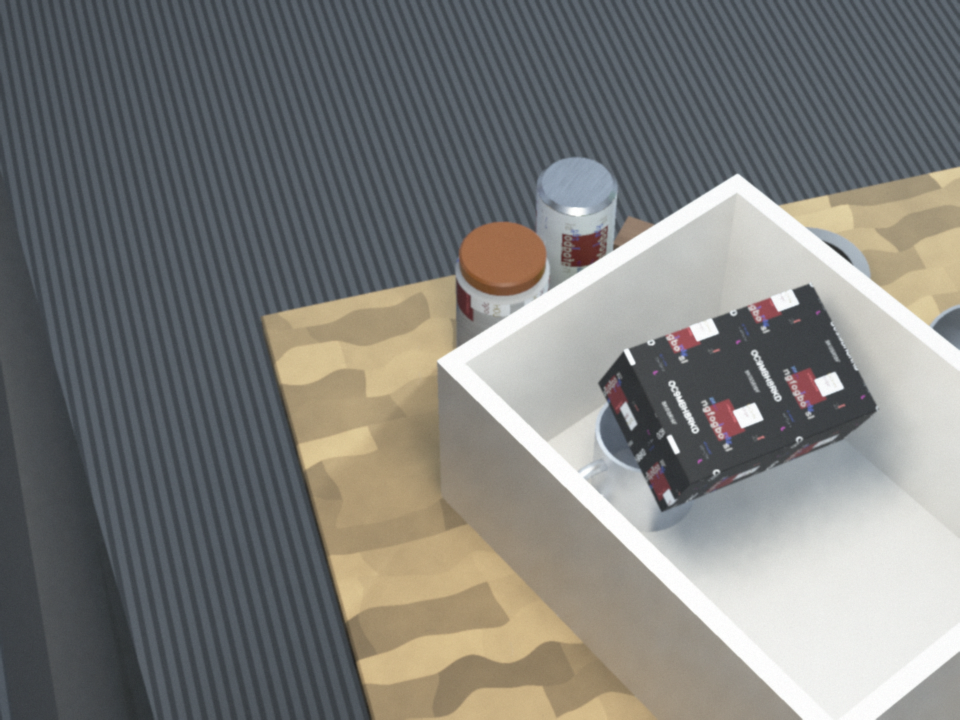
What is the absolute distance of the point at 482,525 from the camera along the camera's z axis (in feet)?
4.81

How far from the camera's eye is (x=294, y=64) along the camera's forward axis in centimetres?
284.5

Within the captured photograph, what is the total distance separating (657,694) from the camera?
1357mm

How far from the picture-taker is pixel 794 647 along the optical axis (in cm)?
141.4

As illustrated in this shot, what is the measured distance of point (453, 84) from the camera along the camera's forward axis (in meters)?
2.82

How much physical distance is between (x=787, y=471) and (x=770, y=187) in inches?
48.16

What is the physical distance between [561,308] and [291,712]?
909mm

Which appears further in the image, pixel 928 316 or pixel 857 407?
pixel 928 316

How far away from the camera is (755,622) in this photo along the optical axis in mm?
1428

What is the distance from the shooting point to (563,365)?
1471 mm

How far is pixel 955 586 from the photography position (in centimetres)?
144.7

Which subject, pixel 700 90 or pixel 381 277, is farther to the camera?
pixel 700 90

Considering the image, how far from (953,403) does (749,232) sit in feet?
0.70

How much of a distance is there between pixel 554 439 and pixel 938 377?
0.32 m

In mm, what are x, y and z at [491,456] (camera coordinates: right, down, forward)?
(8, 70, 1381)

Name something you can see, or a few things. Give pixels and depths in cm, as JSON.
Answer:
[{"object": "box", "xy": [736, 395], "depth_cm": 134.8}]

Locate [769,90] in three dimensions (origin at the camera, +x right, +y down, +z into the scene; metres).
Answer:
(0.428, -0.398, 2.807)

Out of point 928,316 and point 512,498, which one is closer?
point 512,498
